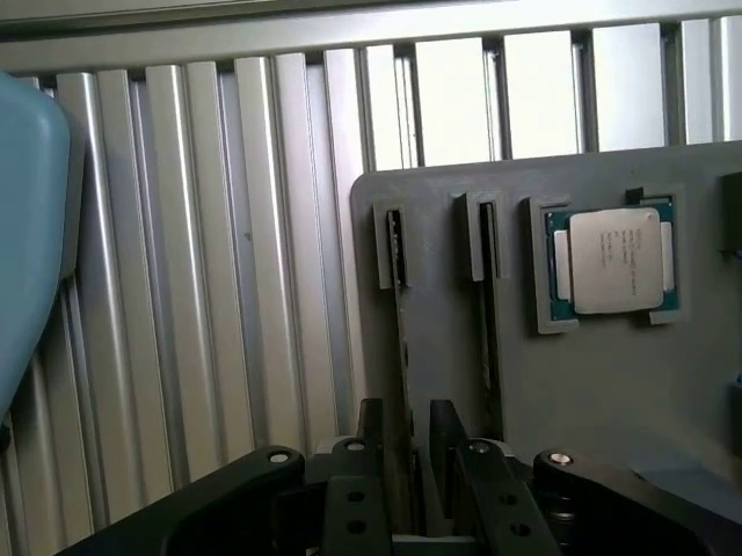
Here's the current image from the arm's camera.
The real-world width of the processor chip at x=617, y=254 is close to 0.04 metres.
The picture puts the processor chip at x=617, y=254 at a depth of 0.19 metres.
